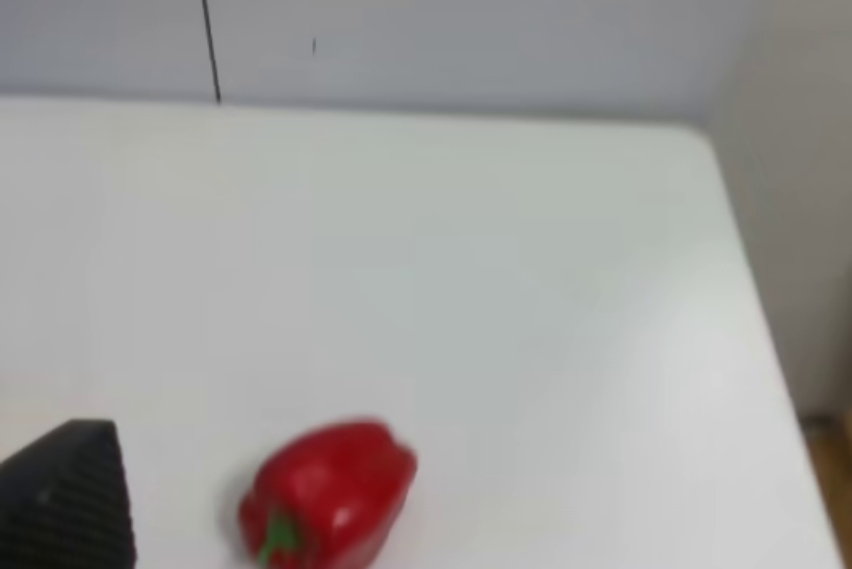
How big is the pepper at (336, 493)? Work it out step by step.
True size ≈ 9.2 cm
Edge pixels: (264, 566), (394, 437)
Apparent size = √((394 − 264)² + (566 − 437)²) = 183 px
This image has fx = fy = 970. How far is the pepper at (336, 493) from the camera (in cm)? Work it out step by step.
Distance = focal length × true size / apparent size = 970 × 9.2 / 183 = 48.8 cm
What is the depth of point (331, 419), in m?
0.60
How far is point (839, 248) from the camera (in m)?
1.00
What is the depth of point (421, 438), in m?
0.60
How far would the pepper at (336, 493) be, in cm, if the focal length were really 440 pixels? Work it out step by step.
Distance = focal length × true size / apparent size = 440 × 9.2 / 183 = 22.1 cm
